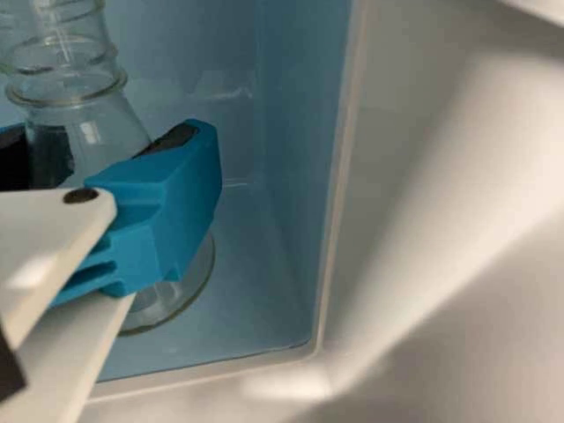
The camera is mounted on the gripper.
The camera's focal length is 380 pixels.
[request] Does pixel [335, 226] or pixel [185, 359] sit farther from the camera?
[reply] pixel [185, 359]
[request] please estimate depth for pixel [241, 17]
Give it in centimeters.
[reply] 19.2 centimeters
[request] How far is pixel [288, 349] from pixel [185, 359] (centimeters)?
[reply] 4.8 centimeters
[request] Calculate the distance from pixel [206, 55] to pixel [241, 17]. Give it in centimeters.
[reply] 2.6 centimeters
[request] What's the as-the-crow-flies distance from pixel [295, 318] to pixel [335, 226] (centimeters)?
[reply] 7.7 centimeters
[request] Can you tell how far pixel [206, 55] is from the camera (centimeters)?
[reply] 20.1 centimeters
